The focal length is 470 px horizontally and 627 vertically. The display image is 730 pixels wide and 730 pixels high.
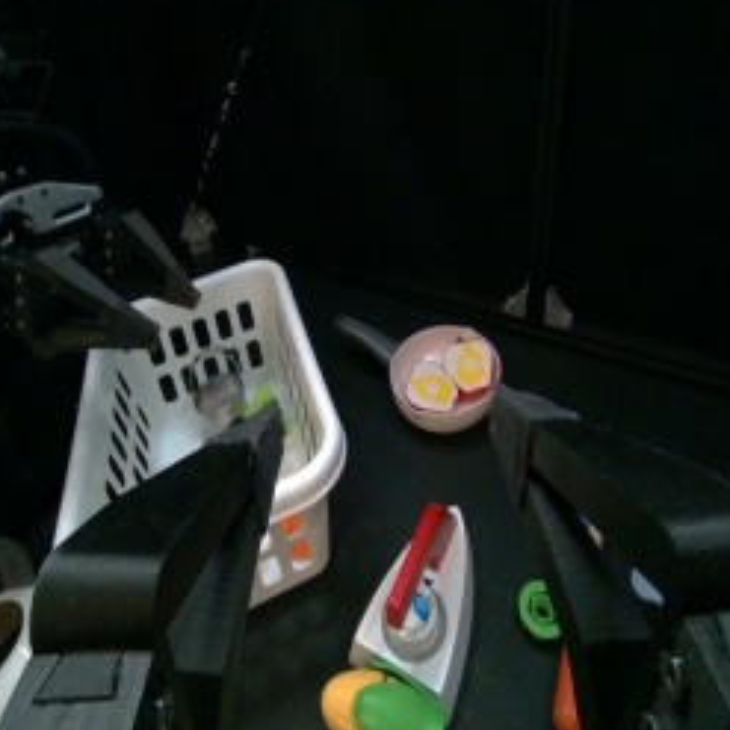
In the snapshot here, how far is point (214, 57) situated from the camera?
2.314ft

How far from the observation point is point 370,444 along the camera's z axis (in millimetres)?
484

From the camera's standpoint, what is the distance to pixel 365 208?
66.2 cm

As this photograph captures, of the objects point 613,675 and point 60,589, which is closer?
point 60,589

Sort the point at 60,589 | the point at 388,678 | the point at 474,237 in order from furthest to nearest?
the point at 474,237 > the point at 388,678 > the point at 60,589

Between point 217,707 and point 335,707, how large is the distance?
0.23m

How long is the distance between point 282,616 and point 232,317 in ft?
0.87

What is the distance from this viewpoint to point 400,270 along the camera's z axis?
67.0 cm

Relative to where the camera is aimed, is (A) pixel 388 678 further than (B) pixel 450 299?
No

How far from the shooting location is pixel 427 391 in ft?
1.61

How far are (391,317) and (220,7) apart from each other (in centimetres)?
42.0

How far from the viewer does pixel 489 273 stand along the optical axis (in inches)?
23.39

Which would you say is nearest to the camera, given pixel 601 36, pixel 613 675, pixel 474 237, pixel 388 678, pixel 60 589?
pixel 60 589

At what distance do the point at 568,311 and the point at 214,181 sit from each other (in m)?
0.61

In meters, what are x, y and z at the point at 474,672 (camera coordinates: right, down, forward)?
(0.076, 0.161, 0.324)

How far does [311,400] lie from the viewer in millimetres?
401

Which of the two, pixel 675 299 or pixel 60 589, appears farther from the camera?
pixel 675 299

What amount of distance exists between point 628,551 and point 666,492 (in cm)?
1.0

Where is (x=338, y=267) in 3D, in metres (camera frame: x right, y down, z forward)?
(-0.042, -0.115, 0.729)

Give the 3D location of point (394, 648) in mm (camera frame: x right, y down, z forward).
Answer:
(20, 142, 310)

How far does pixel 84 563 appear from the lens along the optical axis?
0.237 ft

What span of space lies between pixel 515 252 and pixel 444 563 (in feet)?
1.07

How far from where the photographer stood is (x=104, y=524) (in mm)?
81
